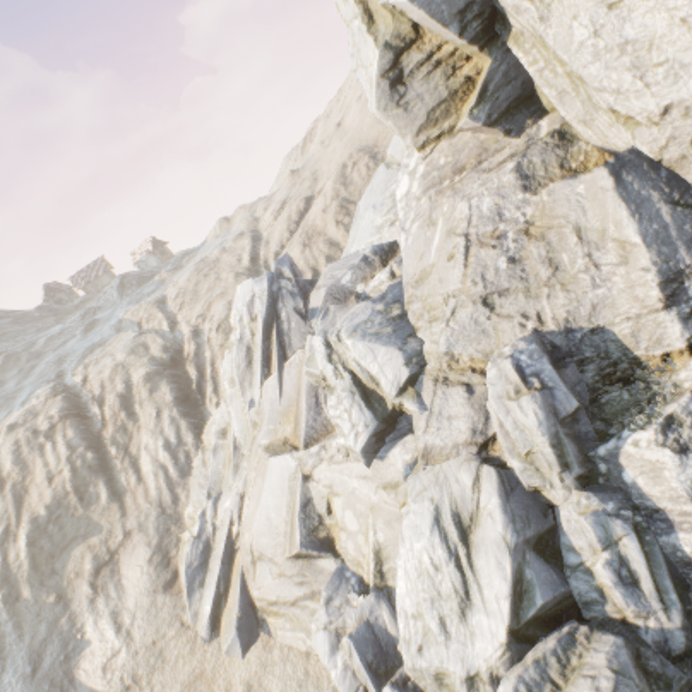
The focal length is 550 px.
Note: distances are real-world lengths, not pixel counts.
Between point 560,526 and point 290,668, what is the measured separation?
487 inches

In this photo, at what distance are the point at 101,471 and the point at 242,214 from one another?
38324 mm

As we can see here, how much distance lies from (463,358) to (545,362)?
340 cm

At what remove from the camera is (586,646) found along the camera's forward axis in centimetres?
1216

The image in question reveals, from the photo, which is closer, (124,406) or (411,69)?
(411,69)

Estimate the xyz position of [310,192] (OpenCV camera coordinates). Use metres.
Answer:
(-2.90, -13.30, 47.62)

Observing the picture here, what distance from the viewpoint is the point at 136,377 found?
1598 inches

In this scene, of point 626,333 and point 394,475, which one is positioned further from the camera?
point 394,475

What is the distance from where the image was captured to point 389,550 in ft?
60.8

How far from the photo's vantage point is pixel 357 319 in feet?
68.2

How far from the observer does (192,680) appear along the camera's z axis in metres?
22.7

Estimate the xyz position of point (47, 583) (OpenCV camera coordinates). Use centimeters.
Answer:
(-1609, 1284, 3063)

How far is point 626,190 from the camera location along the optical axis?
13.8 metres

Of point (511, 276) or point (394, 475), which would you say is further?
point (394, 475)

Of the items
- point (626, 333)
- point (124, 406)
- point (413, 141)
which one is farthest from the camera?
point (124, 406)

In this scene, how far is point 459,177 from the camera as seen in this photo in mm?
19095

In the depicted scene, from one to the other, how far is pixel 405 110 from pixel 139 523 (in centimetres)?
2552

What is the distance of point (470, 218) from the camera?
57.9 ft

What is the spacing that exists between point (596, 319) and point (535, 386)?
2565 millimetres

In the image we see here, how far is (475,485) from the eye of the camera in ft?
52.2

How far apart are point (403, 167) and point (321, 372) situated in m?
9.11

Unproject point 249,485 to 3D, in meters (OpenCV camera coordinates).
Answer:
(-4.32, 6.33, 25.18)

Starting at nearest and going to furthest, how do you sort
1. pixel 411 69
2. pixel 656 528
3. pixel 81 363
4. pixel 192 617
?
1. pixel 656 528
2. pixel 411 69
3. pixel 192 617
4. pixel 81 363
